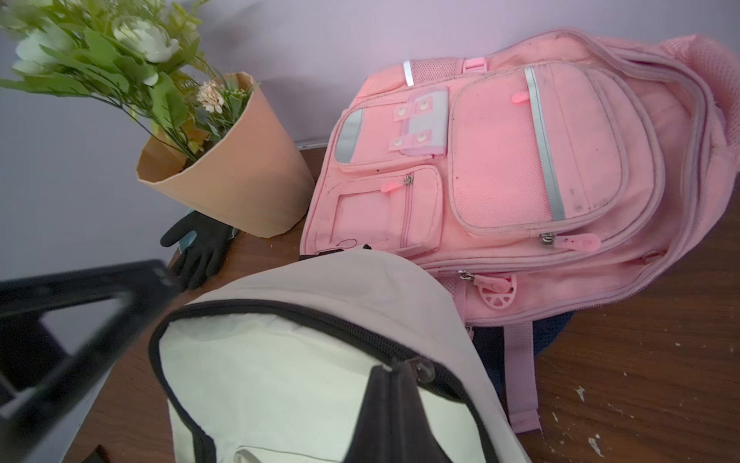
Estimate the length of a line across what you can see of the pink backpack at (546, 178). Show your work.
True span: about 37.6 cm
Edge pixels: (406, 61), (660, 273)
Span in pixels = sqrt((660 - 406)^2 + (273 - 61)^2) = 331 px
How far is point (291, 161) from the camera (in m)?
0.412
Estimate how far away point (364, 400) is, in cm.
7.6
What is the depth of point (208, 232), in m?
0.517
